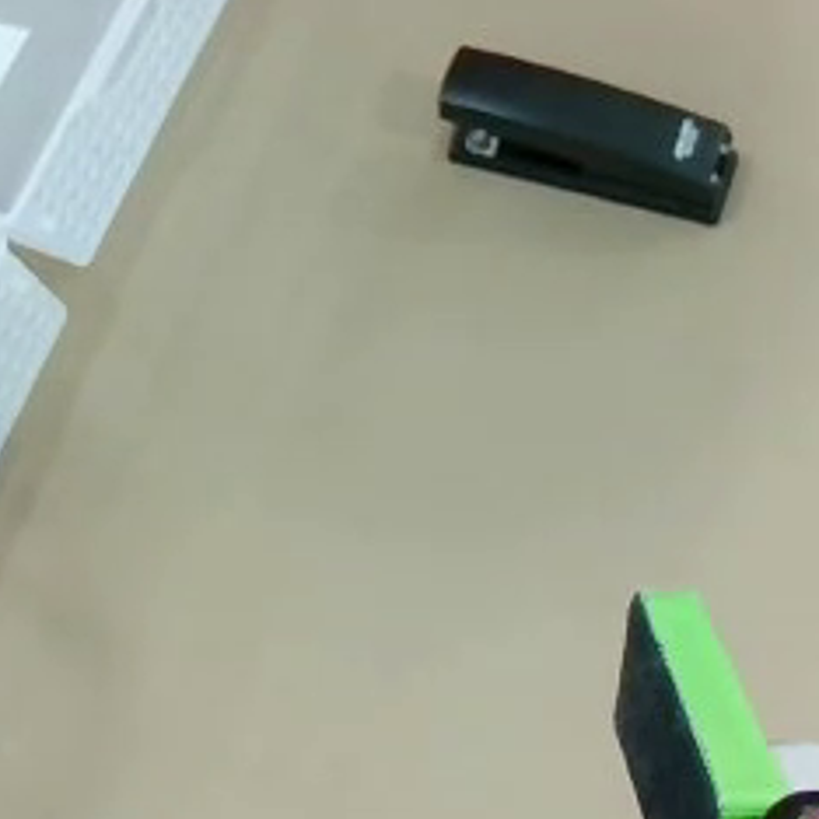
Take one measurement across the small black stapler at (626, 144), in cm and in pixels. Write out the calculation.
Real span ≈ 11.6 cm
Edge pixels: (442, 99), (734, 171)
Apparent span = √((734 - 442)² + (171 - 99)²) = 301 px
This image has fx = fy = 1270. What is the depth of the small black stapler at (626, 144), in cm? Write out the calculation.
Depth = focal length × real span / apparent span = 1270 × 11.6 / 301 = 48.9 cm
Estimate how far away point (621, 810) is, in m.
0.411
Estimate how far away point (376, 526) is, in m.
0.489
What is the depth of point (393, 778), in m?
0.447
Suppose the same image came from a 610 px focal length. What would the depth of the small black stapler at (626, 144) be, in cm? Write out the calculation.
Depth = focal length × real span / apparent span = 610 × 11.6 / 301 = 23.5 cm
